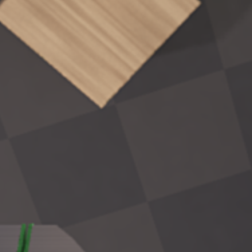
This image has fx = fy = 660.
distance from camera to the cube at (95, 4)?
I'd estimate 20.3 cm.
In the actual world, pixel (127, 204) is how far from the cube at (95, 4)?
They're about 10.4 cm apart.
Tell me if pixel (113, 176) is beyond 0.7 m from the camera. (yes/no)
No
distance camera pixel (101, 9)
Pixel (101, 9) sits about 20.4 cm away.
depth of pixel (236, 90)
Around 26.6 cm.
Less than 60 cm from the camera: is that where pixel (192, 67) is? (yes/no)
Yes
